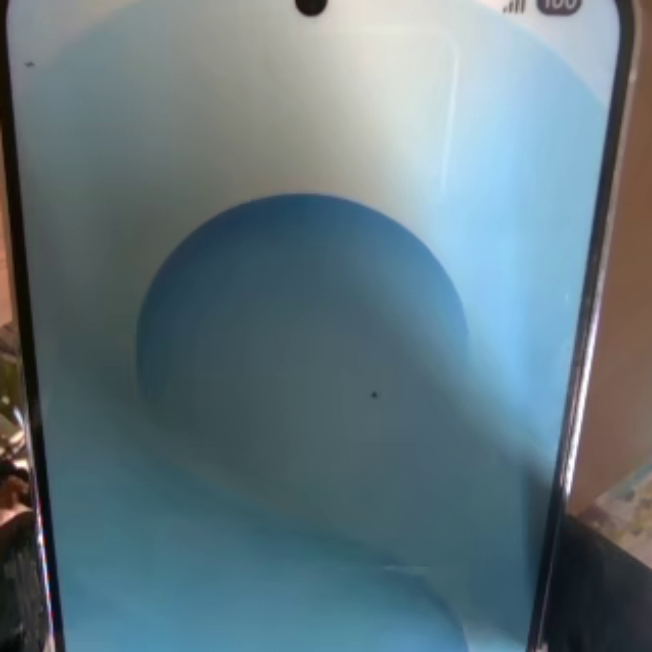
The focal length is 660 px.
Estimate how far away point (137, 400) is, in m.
0.084
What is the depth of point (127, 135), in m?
0.075
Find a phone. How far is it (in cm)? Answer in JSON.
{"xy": [310, 123], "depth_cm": 7.5}
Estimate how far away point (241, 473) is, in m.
0.086
